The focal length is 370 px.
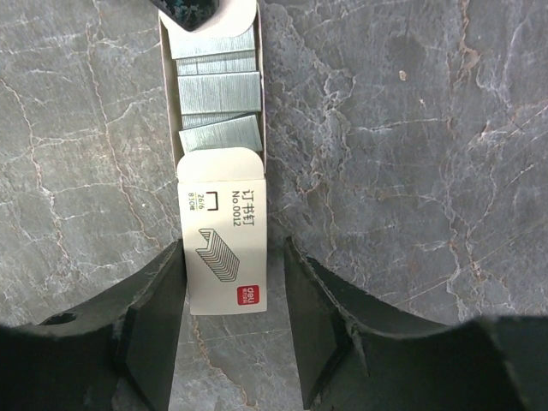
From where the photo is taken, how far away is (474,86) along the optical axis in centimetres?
13.6

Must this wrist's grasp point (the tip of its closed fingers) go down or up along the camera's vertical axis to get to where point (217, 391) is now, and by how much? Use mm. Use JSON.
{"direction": "down", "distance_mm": 75}

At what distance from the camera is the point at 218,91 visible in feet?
0.385

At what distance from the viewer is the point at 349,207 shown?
0.149 m

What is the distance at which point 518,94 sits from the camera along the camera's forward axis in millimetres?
138

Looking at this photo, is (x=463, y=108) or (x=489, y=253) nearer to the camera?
(x=463, y=108)

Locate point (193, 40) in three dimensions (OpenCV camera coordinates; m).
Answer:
(-0.025, -0.051, 0.112)

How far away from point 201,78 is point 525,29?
108 millimetres

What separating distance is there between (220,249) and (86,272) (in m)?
0.067

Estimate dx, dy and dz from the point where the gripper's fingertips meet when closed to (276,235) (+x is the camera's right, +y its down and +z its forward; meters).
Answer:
(0.017, -0.005, 0.003)

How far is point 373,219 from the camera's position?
5.97 inches

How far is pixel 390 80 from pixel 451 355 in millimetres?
112

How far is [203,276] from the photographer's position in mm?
134

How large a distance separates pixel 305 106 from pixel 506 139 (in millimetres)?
75

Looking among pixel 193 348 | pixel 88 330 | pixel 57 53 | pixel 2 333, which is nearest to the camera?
pixel 2 333

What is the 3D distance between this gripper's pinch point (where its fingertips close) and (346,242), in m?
0.046

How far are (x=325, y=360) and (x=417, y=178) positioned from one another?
0.298 feet

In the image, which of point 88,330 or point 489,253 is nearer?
point 88,330

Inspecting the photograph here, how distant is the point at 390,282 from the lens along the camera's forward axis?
163 mm

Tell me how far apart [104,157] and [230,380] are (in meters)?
0.120

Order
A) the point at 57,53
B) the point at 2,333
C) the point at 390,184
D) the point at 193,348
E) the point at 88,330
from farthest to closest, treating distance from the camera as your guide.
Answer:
the point at 193,348
the point at 390,184
the point at 57,53
the point at 88,330
the point at 2,333

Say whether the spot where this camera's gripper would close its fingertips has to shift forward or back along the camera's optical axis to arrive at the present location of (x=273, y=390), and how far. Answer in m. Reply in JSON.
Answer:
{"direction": "forward", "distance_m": 0.032}

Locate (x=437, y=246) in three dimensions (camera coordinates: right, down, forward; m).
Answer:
(0.066, 0.017, 0.158)

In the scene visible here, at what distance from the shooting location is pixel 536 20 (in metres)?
0.130

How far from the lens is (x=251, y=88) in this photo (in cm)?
11.8

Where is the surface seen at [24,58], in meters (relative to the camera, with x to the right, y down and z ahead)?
(-0.088, -0.052, 0.122)

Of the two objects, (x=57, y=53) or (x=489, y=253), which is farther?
(x=489, y=253)
